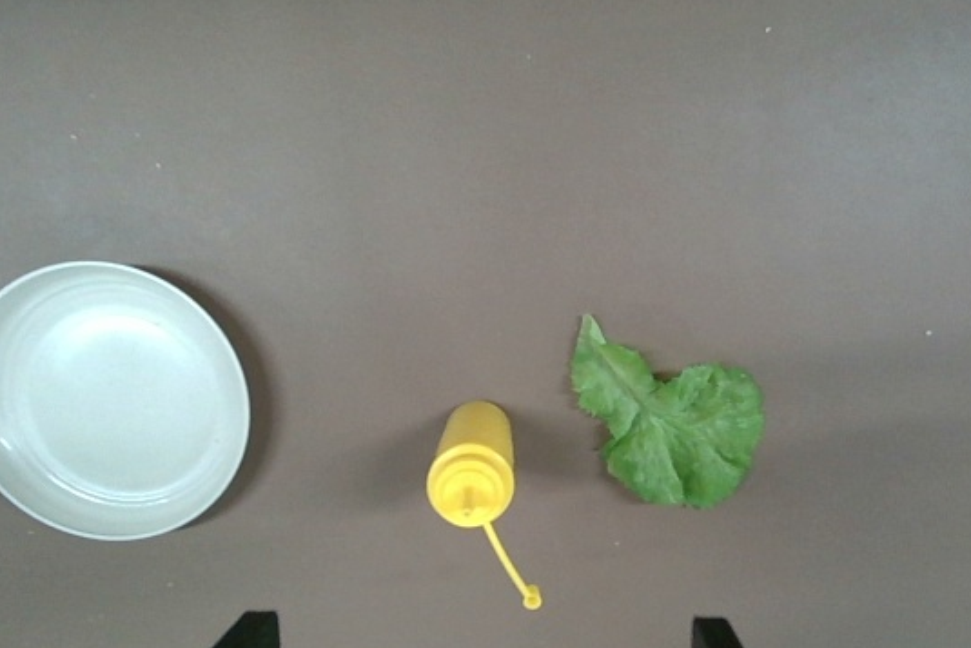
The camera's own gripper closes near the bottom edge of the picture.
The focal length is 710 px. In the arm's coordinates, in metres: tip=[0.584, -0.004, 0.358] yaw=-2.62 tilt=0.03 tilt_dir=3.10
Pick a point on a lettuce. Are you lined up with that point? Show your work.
Lettuce: pixel (676, 425)
Going straight down, the gripper lands at: (504, 393)
Gap right in the picture ≈ 0.125 m
Gap up in the picture ≈ -0.025 m
Picture right, in the arm's axes = (cos(yaw), sin(yaw)) = (cos(-2.62), sin(-2.62)) = (-0.867, -0.498)
Picture up, in the arm's axes = (-sin(yaw), cos(yaw)) = (0.498, -0.867)
Move = gap right × picture right + gap up × picture up = 0.125 × (-0.867, -0.498) + (-0.025) × (0.498, -0.867) = (-0.121, -0.041) m
New position = tip + move = (0.584, -0.004) + (-0.121, -0.041) = (0.463, -0.045) m
Distance to move = √((-0.121)² + (-0.041)²) = 0.128 m
Lined up (within 0.02 m)? 0.128 ≥ 0.02, so no
